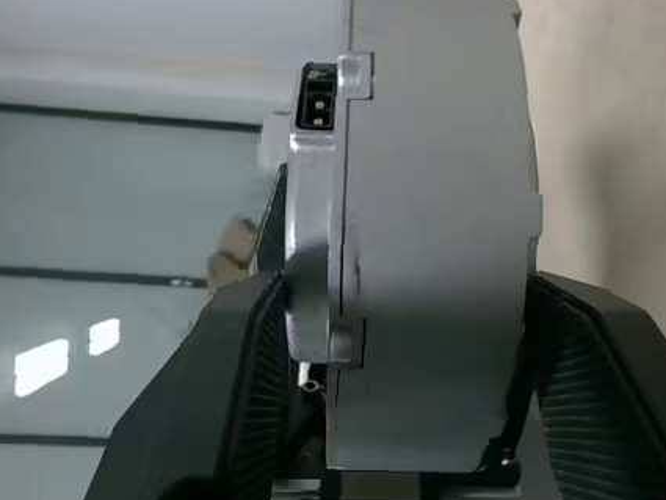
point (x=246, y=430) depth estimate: 6.9 cm
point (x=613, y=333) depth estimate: 7.4 cm
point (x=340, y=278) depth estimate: 8.6 cm
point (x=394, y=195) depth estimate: 8.7 cm
